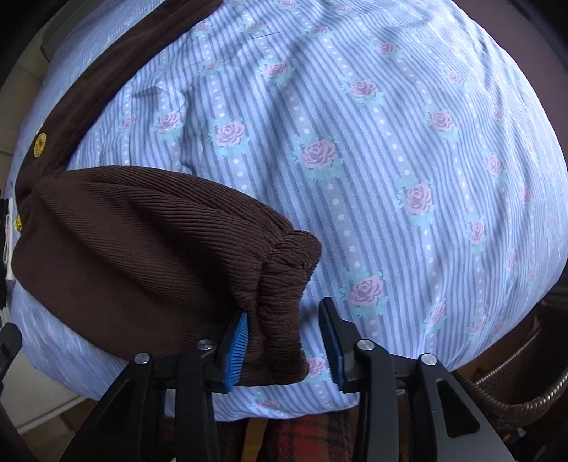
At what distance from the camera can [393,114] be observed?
11.6 cm

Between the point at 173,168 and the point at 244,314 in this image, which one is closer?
the point at 244,314

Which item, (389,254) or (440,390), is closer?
(440,390)

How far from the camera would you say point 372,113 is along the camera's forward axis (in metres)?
0.118

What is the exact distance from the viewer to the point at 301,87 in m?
0.124

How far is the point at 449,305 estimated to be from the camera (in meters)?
0.118

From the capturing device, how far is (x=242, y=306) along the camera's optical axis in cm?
11.0

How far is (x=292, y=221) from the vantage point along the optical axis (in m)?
0.123

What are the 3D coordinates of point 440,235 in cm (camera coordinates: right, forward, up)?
(9.7, 11.5, 0.6)

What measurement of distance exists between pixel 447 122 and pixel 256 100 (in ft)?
0.467

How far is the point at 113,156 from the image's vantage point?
5.72 inches

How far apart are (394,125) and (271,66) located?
0.337ft

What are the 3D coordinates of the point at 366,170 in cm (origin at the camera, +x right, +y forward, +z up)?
(4.6, 11.8, 4.3)

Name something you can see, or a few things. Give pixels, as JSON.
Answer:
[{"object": "wicker basket", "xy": [515, 391]}]

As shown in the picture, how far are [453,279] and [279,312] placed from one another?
11.8 centimetres

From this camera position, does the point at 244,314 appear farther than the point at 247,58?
No

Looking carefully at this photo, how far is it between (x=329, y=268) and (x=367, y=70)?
0.150 meters

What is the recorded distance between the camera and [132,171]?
4.87 inches
